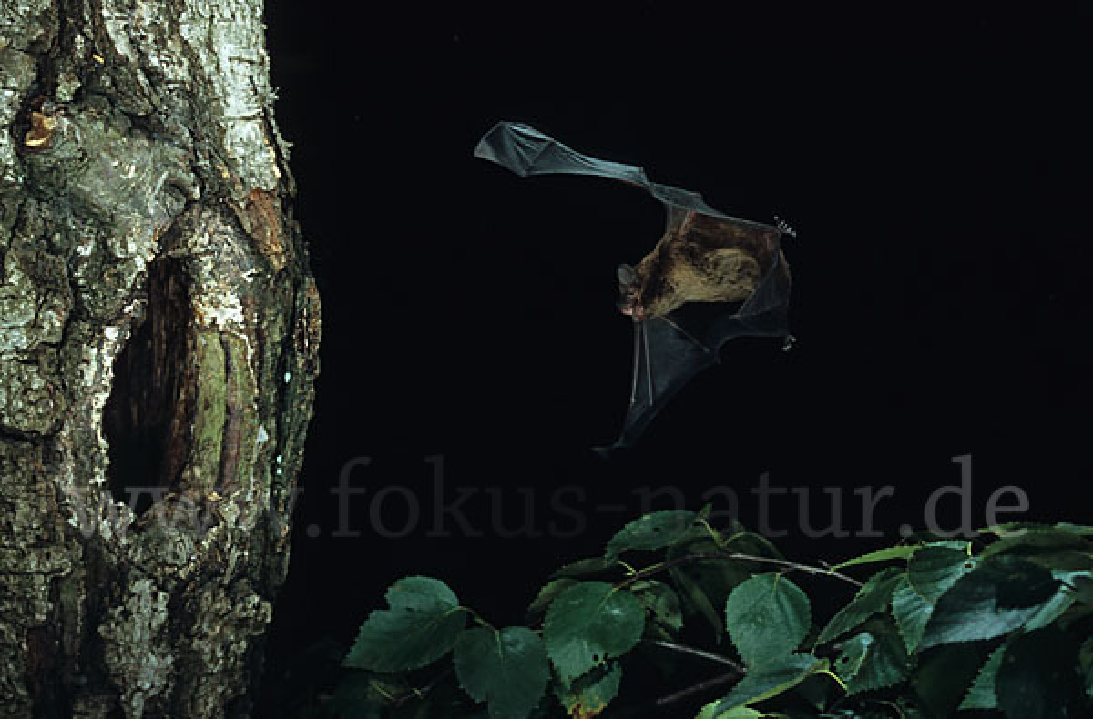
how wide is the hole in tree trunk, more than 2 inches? no
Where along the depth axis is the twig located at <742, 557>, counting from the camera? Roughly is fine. about 29 inches
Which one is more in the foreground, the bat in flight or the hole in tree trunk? the hole in tree trunk
